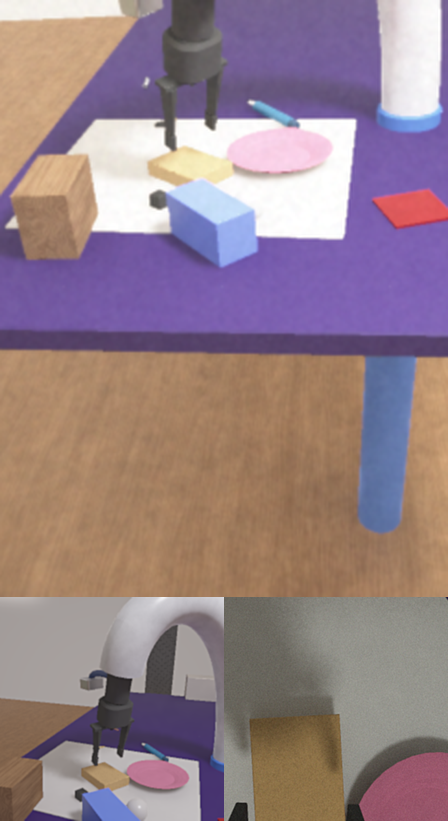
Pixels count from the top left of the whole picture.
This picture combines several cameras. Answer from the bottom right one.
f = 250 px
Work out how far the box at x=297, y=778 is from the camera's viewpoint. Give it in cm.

17.8 cm.

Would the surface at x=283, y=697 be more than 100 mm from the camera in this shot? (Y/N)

Y.

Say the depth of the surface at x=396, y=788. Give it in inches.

8.1 in.

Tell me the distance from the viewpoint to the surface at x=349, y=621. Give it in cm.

21.4 cm.

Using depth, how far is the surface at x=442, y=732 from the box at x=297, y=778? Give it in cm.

13.4 cm.

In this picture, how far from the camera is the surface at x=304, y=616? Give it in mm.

206 mm.

